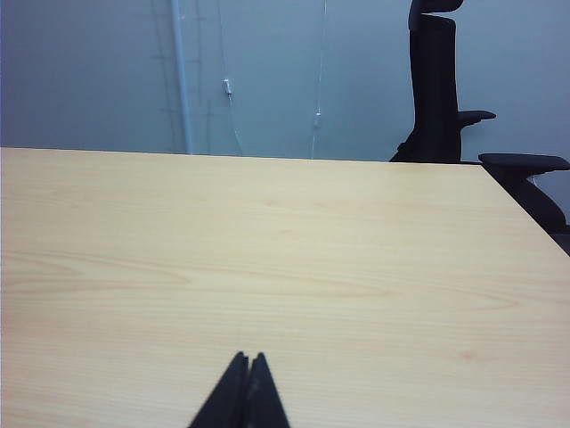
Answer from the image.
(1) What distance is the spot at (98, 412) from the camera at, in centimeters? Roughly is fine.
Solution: 27 cm
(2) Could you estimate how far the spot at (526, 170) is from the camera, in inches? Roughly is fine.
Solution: 46 in
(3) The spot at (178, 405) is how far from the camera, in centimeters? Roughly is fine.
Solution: 27 cm
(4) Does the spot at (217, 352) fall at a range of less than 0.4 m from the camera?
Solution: yes
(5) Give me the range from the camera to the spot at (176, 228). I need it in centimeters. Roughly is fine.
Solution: 49 cm
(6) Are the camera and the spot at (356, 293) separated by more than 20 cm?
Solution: yes
